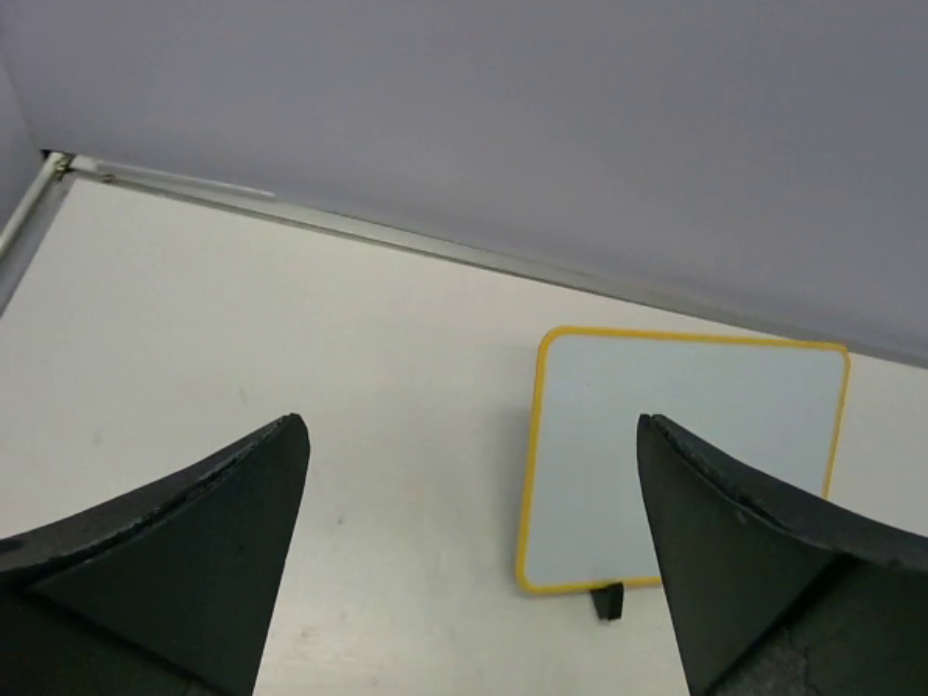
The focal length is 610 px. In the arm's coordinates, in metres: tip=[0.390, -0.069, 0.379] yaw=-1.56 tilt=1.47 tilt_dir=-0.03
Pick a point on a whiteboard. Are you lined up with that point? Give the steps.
Whiteboard: at (763, 399)
Spot straight below the gripper: (333, 640)
Gap right in the image ~ 0.319 m
Gap up in the image ~ 0.189 m
Image right, in the arm's axes = (cos(yaw), sin(yaw)) = (cos(-1.56), sin(-1.56)) = (0.011, -1.000)
Image up, in the arm's axes = (-sin(yaw), cos(yaw)) = (1.000, 0.011)
Move = gap right * image right + gap up * image up = 0.319 * (0.011, -1.000) + 0.189 * (1.000, 0.011) = (0.193, -0.317) m
Goal = tip + move = (0.390, -0.069) + (0.193, -0.317) = (0.583, -0.386) m
Distance to move = sqrt(0.193**2 + (-0.317)**2) = 0.371 m
Lined up (within 0.02 m)? 0.371 >= 0.02, so no
